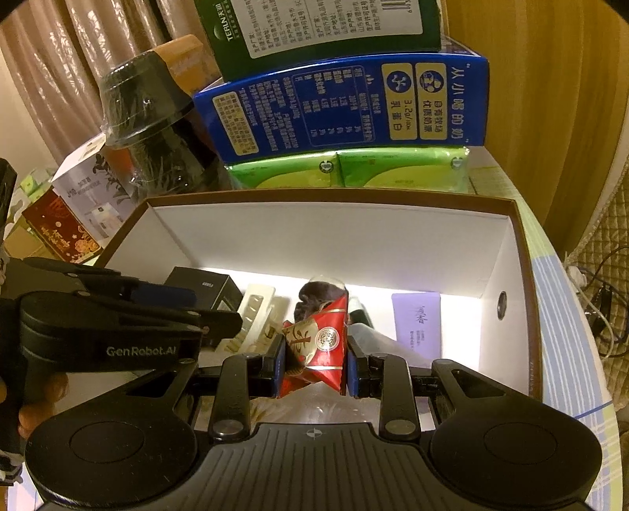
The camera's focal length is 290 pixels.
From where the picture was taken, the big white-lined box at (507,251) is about 17 cm away.
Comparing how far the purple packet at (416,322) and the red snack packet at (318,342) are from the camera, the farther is the purple packet.
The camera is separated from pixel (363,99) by 23 cm.
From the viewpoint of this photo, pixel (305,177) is 30 cm away.
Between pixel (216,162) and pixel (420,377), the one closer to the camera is pixel (420,377).
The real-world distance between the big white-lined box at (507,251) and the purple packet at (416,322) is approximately 10 cm.
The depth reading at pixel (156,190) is 31 cm.
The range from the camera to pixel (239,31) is 19 cm.
